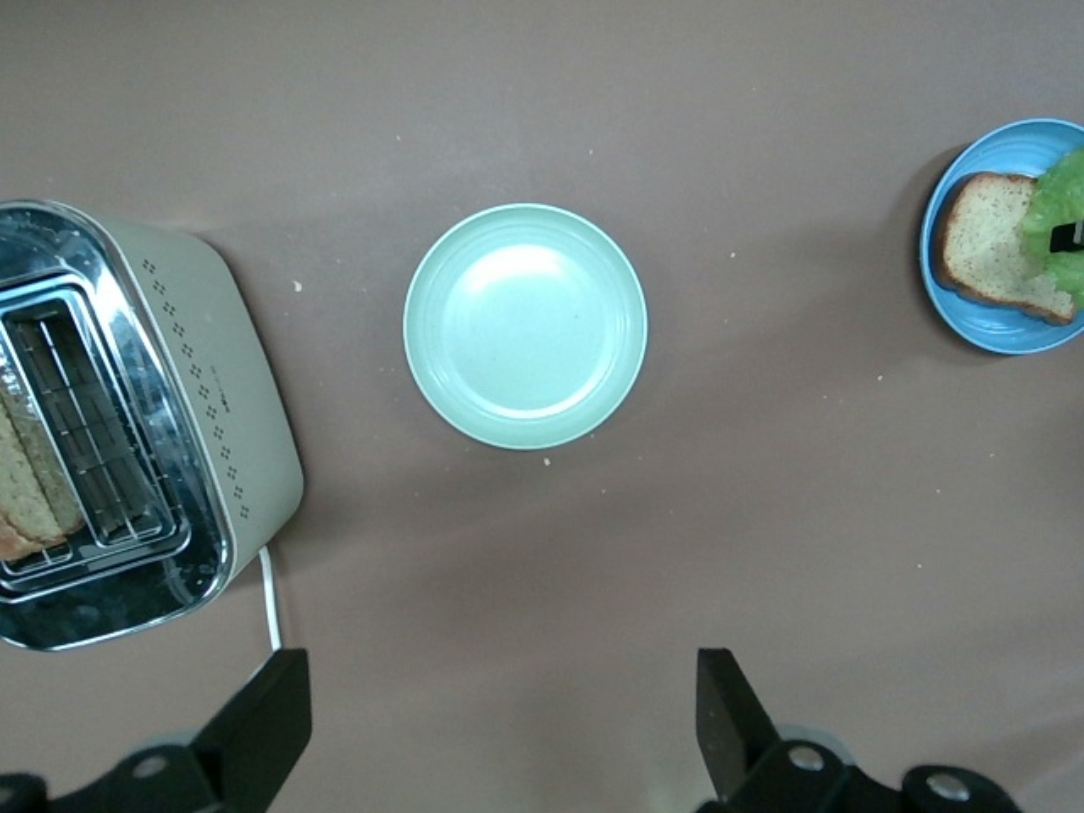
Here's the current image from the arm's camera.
### Is the blue plate located at 525,317 narrow enough for a parallel gripper with a 30 cm stroke? True or false?
true

### Which way sideways should the toaster move so that it sits halfway across the photo horizontally?
right

### With the blue plate located at 525,317 as reference, answer right or left: where is the top bread slice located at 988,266 in the image?
right

